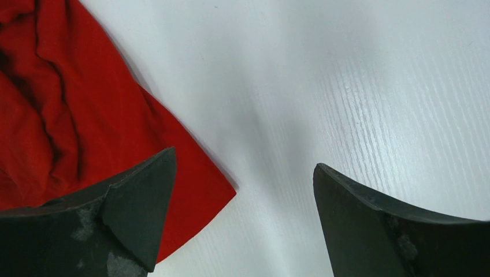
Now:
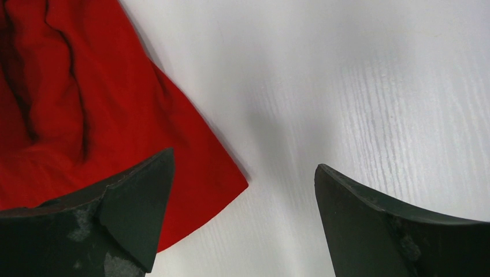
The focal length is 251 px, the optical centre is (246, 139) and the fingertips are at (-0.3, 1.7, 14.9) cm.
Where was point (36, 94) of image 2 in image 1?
[30, 122]
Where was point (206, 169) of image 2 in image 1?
[196, 181]
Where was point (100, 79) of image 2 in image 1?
[91, 104]
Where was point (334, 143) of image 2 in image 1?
[313, 145]
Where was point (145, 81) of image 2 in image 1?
[135, 104]
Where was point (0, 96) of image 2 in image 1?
out of view
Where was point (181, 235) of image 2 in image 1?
[176, 245]
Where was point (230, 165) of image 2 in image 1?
[218, 175]
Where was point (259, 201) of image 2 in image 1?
[247, 207]
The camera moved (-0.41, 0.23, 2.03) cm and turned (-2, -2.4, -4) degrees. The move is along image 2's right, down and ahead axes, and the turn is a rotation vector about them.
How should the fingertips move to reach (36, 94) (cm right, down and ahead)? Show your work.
Match in image 1: (30, 122)
Lens distortion: small
Corrected for the turn = (30, 122) rotated by (2, 2.4, 4) degrees = (49, 100)
Parallax in x = 49 - 36 = 13 px
Pixels from centre = 49 - 246 = -197 px
Depth = (focal length * move right - pixels from centre * move ahead) / parallax = (251 * (-0.41) - (-197) * 2.03) / 13 = (-102.91 - (-399.91)) / 13 = 297 / 13 = 22.8 cm
Right of the camera ≈ -19.4 cm
Down from the camera ≈ -4.2 cm
From the fingertips = (right, down, depth) - fingertips = (-19.4, -4.2, 22.8) - (-0.3, 1.7, 14.9) = (-19.1, -5.9, 7.9) cm
Between the fingers? no
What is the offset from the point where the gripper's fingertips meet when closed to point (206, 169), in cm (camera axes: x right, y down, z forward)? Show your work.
Match in image 1: (196, 181)
Lens distortion: small
Corrected for the turn = (196, 181) rotated by (2, 2.4, 4) degrees = (205, 169)
Parallax in x = 205 - 206 = -1 px, too small to triangulate
Depth ≈ 21.5 cm
Right of the camera = (x - centre x) * depth / focal length = (206 - 246) * 21.5 / 251 = -3.4 cm
Down from the camera = (y - centre y) * depth / focal length = (169 - 139) * 21.5 / 251 = 2.6 cm
From the fingertips = (right, down, depth) - fingertips = (-3.4, 2.6, 21.5) - (-0.3, 1.7, 14.9) = (-3.1, 0.9, 6.6) cm
Between the fingers? no
